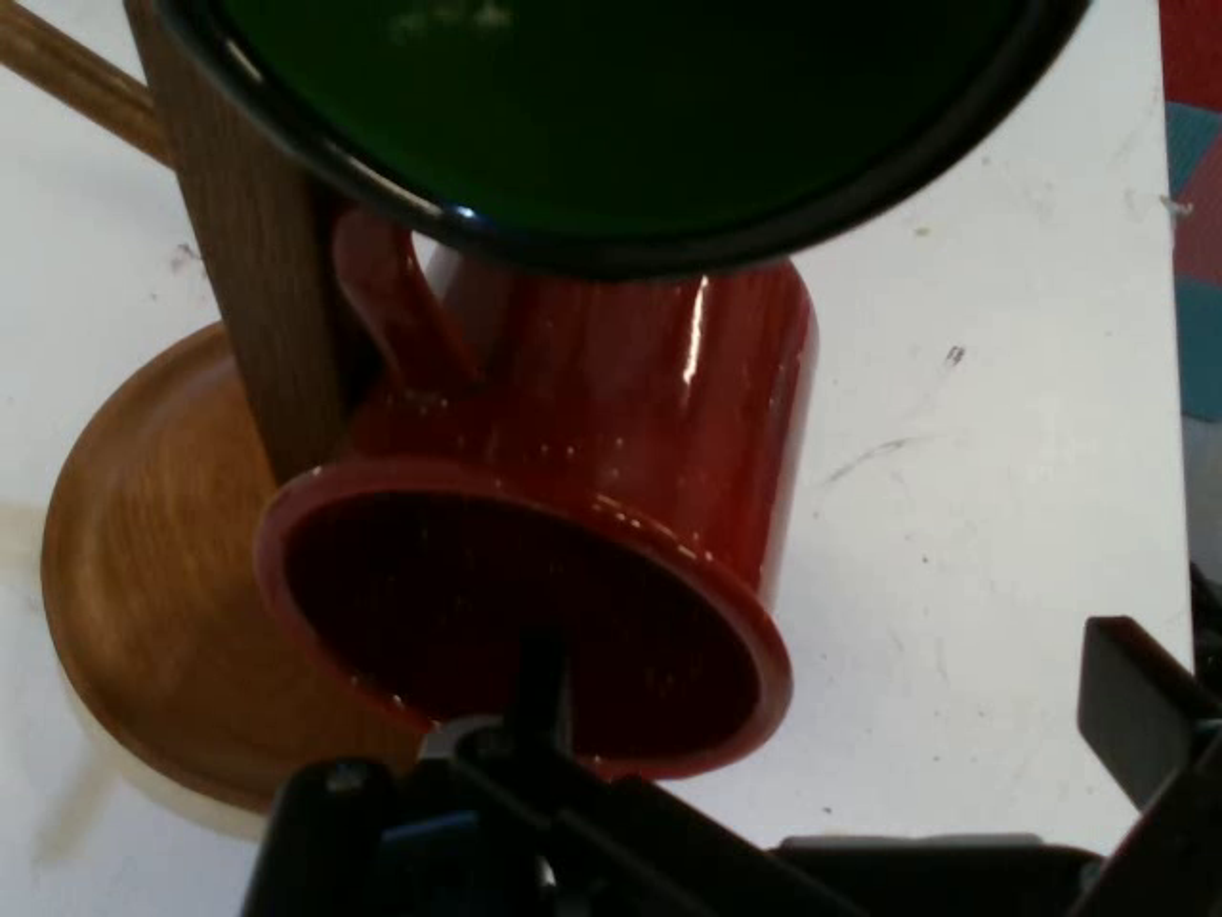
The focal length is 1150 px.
[request] Say the handle near 422,344 is blown leftward. Does it drift toward the edge or the middle of the image?
[reply] The edge
[request] Of two statements, 'the handle near 422,344 is left of the centre' and 'the handle near 422,344 is right of the centre', which is false, the second or the first?
[reply] The second
